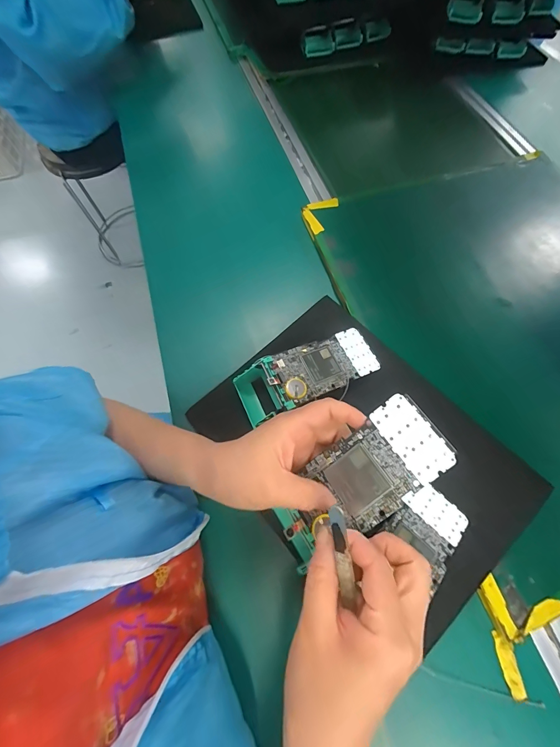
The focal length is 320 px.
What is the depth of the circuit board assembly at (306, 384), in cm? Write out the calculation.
Opposite edges: (240, 401), (368, 345)
Physical size: about 17.2 cm
Size in the image = sqrt((368 - 240)^2 + (401 - 345)^2) = 140 px
Distance = focal length * physical size / size in the image = 320 * 17.2 / 140 = 39.3 cm
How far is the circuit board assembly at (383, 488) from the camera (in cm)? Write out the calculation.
Opposite edges: (275, 514), (464, 514)
Physical size: about 15.1 cm
Size in the image = 464 - 275 = 189 px
Distance = focal length * physical size / size in the image = 320 * 15.1 / 189 = 25.6 cm
